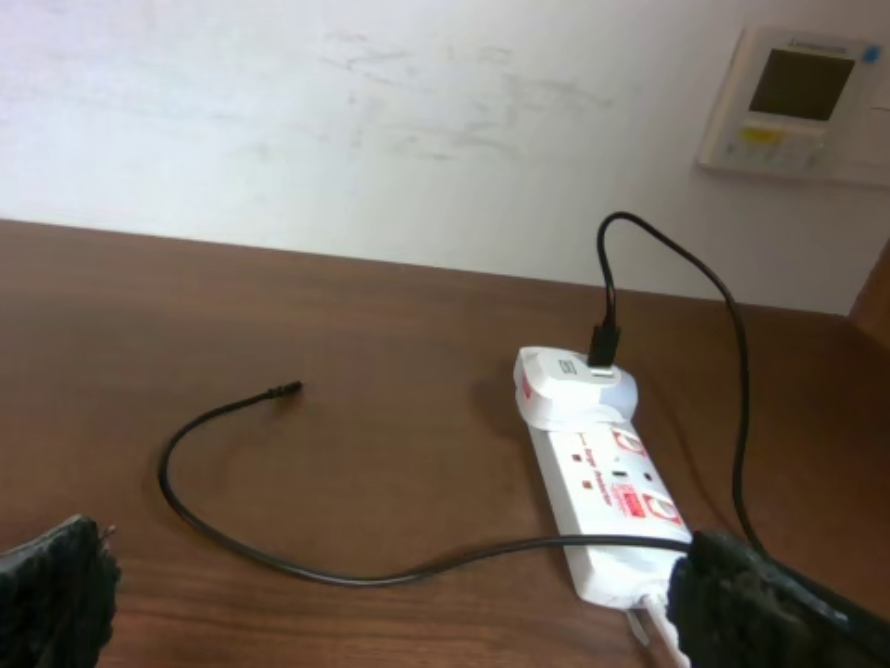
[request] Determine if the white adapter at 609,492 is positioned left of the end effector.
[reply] No.
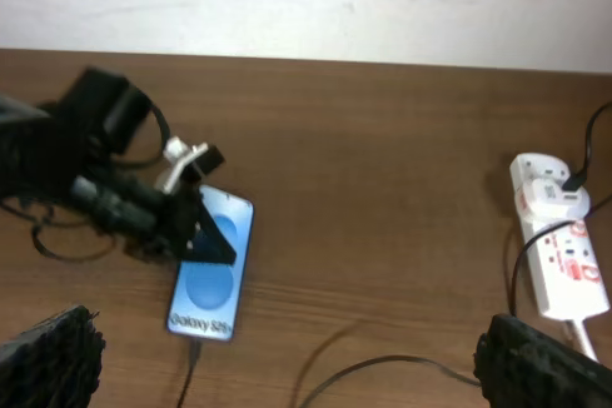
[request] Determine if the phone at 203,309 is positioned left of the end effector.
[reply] Yes.
